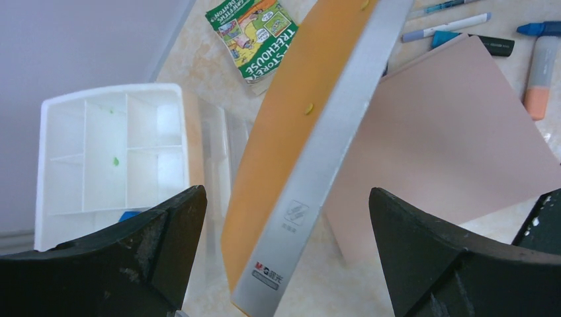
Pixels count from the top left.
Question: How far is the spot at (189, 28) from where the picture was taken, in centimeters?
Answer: 61.2 centimeters

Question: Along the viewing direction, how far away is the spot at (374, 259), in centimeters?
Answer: 44.0 centimeters

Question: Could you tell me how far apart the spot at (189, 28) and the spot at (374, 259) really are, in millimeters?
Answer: 582 millimeters

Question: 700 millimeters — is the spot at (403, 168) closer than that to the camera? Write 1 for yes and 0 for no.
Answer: 1

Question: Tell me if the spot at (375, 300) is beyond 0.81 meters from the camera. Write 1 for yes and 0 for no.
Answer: 0

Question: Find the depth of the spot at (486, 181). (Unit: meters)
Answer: 0.390 meters

